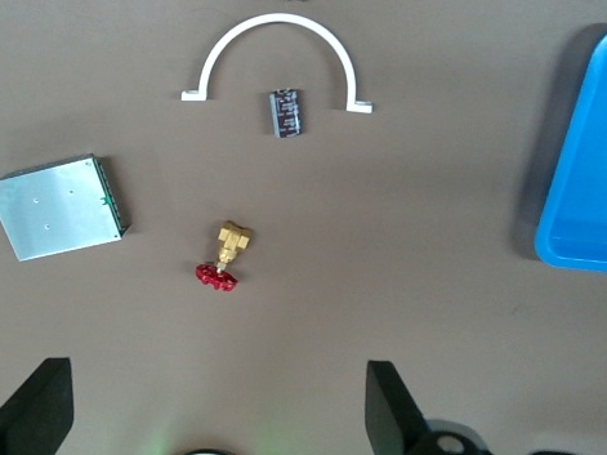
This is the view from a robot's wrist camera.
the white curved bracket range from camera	49.3 cm
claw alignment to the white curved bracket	Right: 3.6 cm, up: 21.1 cm
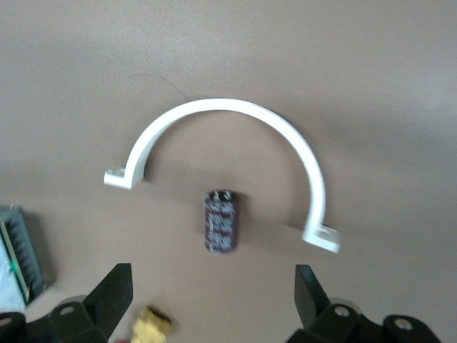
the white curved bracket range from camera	21.5 cm
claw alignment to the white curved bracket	Right: 7.8 cm, up: 1.0 cm
